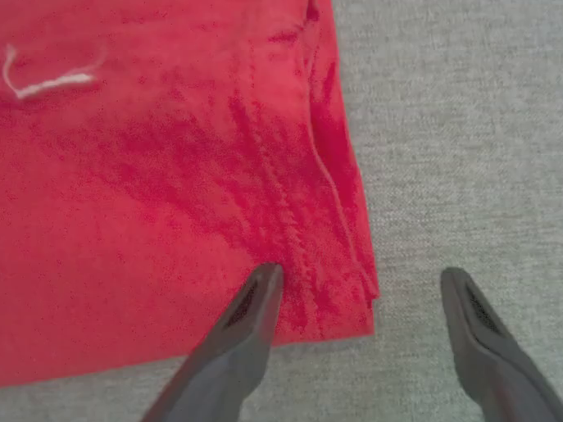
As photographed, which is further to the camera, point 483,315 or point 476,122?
point 476,122

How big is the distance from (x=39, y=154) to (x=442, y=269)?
116mm

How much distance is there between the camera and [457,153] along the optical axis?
110 millimetres

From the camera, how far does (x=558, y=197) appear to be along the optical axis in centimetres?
10.5

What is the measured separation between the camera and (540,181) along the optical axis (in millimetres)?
106

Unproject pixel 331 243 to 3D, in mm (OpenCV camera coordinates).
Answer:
(13, 9, 105)

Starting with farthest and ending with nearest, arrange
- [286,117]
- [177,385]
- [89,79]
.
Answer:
[89,79] → [286,117] → [177,385]

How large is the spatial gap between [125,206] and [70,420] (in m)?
0.060

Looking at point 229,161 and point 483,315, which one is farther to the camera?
point 229,161

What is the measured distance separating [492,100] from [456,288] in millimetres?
59

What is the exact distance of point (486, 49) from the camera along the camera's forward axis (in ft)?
0.382

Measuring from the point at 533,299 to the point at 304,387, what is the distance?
67mm

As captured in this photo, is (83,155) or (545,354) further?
(83,155)

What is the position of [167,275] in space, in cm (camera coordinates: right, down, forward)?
(-3.0, 1.8, 11.4)

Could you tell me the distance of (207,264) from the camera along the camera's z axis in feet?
0.371

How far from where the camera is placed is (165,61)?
0.114m

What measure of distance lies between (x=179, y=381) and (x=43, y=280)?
0.229ft

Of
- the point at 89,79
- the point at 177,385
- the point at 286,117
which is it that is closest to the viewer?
the point at 177,385

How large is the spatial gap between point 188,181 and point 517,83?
98mm

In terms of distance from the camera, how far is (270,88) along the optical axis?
0.322ft

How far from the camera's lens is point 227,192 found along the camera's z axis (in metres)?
0.110

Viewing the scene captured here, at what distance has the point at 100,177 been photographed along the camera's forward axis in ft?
0.395

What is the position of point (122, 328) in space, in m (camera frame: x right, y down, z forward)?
(-0.043, 0.032, 0.116)
